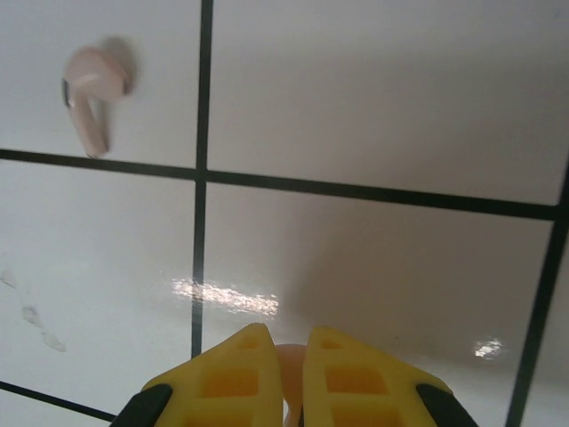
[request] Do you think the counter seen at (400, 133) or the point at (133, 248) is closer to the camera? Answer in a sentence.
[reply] Measured from the camera, the closer of the counter seen at (400, 133) and the point at (133, 248) is the counter seen at (400, 133).
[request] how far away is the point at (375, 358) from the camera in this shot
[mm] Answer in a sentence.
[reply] From where the picture was taken, the point at (375, 358) is about 72 millimeters away.
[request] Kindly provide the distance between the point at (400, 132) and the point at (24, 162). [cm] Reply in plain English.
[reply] Straight-line distance, the point at (400, 132) to the point at (24, 162): 13.0 centimeters.
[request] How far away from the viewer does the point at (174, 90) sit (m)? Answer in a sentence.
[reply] The range from the camera to the point at (174, 90) is 0.107 meters.
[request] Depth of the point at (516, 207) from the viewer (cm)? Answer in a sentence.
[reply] In this image, the depth of the point at (516, 207) is roughly 8.9 centimeters.
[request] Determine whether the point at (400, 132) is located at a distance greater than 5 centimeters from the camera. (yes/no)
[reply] yes
